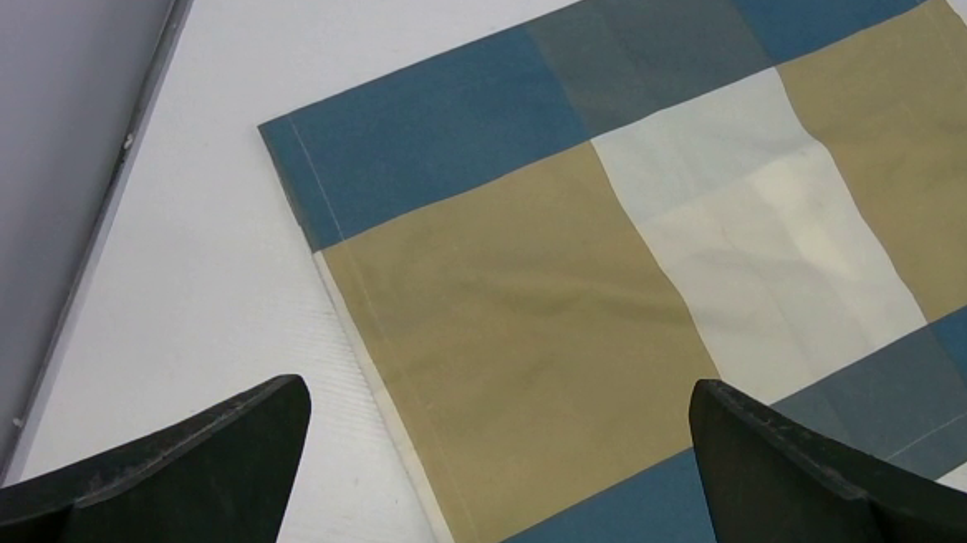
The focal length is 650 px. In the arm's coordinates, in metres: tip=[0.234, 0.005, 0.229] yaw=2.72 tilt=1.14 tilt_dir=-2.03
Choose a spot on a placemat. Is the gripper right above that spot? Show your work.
Placemat: pixel (752, 166)
Where the gripper would land: (483, 445)
Gap right in the picture ≈ 0.163 m
Gap up in the picture ≈ 0.170 m
Picture right, in the arm's axes = (cos(yaw), sin(yaw)) = (cos(2.72), sin(2.72)) = (-0.912, 0.409)
Picture up, in the arm's axes = (-sin(yaw), cos(yaw)) = (-0.409, -0.912)
Move = gap right × picture right + gap up × picture up = 0.163 × (-0.912, 0.409) + 0.170 × (-0.409, -0.912) = (-0.218, -0.088) m
Goal = tip + move = (0.234, 0.005) + (-0.218, -0.088) = (0.016, -0.083) m
Distance to move = √((-0.218)² + (-0.088)²) = 0.235 m
Lined up (within 0.02 m)? 0.235 ≥ 0.02, so no
